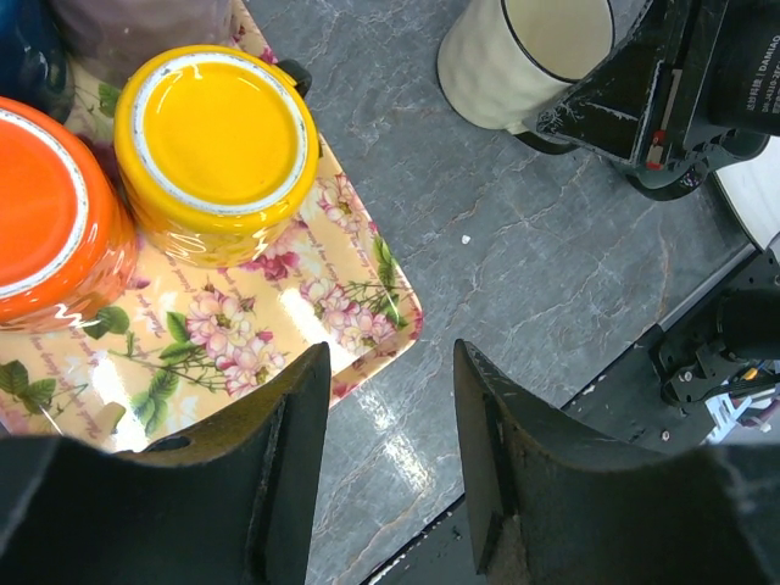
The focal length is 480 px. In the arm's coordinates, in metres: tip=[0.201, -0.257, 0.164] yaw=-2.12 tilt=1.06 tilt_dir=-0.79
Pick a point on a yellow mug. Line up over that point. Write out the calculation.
Yellow mug: at (217, 133)
Spot straight below the gripper: (295, 357)
Error right in the picture ≈ -0.053 m
Error up in the picture ≈ 0.092 m
Picture right, in the arm's axes = (cos(yaw), sin(yaw)) = (cos(-2.12), sin(-2.12)) = (-0.522, -0.853)
Picture up, in the arm's axes = (-sin(yaw), cos(yaw)) = (0.853, -0.522)
Move = error right × picture right + error up × picture up = -0.053 × (-0.522, -0.853) + 0.092 × (0.853, -0.522) = (0.106, -0.003) m
Target = tip + move = (0.201, -0.257) + (0.106, -0.003) = (0.307, -0.260) m
Distance to move = √(0.106² + (-0.003)²) = 0.106 m
Already lined up (within 0.02 m)? 0.106 ≥ 0.02, so no
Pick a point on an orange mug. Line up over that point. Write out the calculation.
Orange mug: at (48, 232)
Spot straight below the gripper: (295, 357)
Error right in the picture ≈ -0.108 m
Error up in the picture ≈ 0.044 m
Picture right, in the arm's axes = (cos(yaw), sin(yaw)) = (cos(-2.12), sin(-2.12)) = (-0.522, -0.853)
Picture up, in the arm's axes = (-sin(yaw), cos(yaw)) = (0.853, -0.522)
Move = error right × picture right + error up × picture up = -0.108 × (-0.522, -0.853) + 0.044 × (0.853, -0.522) = (0.094, 0.069) m
Target = tip + move = (0.201, -0.257) + (0.094, 0.069) = (0.295, -0.188) m
Distance to move = √(0.094² + 0.069²) = 0.117 m
Already lined up (within 0.02 m)? 0.117 ≥ 0.02, so no
